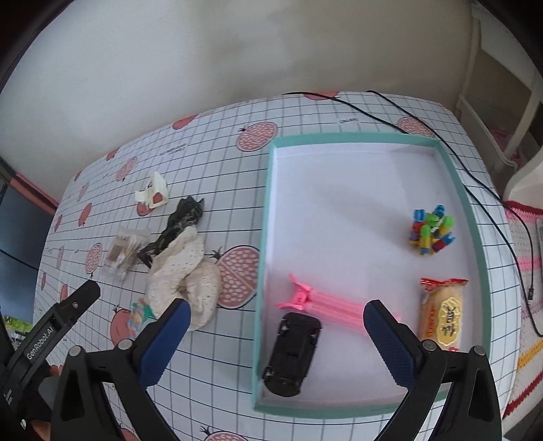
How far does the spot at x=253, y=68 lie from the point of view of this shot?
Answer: 33.1 centimetres.
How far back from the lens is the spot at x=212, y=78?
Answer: 35.2 centimetres.
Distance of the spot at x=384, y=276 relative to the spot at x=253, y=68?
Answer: 45.2 centimetres.
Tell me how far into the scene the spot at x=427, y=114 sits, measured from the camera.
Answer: 24.5 centimetres.
